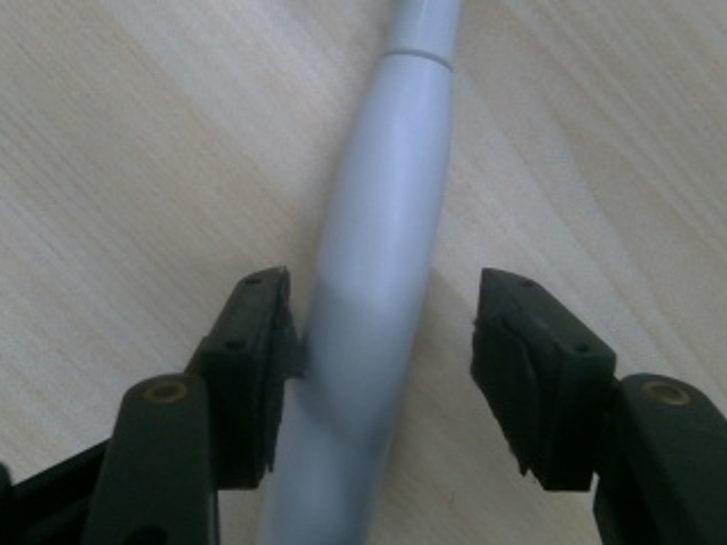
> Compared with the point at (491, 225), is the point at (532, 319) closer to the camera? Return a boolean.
true
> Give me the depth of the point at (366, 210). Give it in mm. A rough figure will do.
108 millimeters
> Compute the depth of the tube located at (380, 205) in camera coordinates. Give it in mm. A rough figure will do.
108 millimeters
